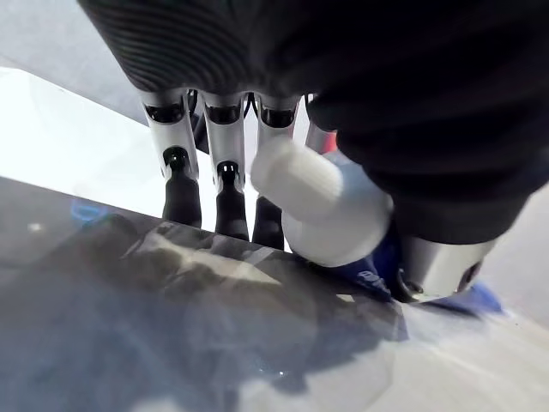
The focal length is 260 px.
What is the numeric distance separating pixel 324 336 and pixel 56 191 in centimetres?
11.1

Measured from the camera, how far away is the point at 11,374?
0.042 metres

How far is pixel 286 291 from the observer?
0.109 m

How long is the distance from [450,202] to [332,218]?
1.37 inches

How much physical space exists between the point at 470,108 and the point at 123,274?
82mm

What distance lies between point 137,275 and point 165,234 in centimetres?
1.3

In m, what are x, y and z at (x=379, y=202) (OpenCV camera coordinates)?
(0.030, -0.004, 0.078)

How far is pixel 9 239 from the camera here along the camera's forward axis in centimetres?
6.2

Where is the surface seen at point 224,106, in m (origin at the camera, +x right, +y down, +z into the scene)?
(-0.026, -0.050, 0.119)

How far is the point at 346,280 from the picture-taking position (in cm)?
11.4

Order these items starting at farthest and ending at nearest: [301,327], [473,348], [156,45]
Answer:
[473,348], [301,327], [156,45]

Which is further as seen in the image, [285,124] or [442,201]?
[285,124]

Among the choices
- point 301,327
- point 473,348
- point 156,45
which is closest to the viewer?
point 156,45

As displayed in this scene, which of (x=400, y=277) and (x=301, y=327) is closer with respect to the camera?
(x=400, y=277)

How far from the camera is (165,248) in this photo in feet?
0.238

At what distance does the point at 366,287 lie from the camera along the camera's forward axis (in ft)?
0.375

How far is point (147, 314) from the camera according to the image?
0.061m

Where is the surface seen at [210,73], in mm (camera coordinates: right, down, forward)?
(-18, -35, 65)

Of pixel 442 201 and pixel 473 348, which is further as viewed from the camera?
pixel 473 348

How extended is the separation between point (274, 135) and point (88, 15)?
0.078 m

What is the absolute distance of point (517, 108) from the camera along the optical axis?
0.043 meters

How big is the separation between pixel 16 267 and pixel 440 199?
0.097 m

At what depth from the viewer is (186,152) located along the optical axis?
0.470 feet
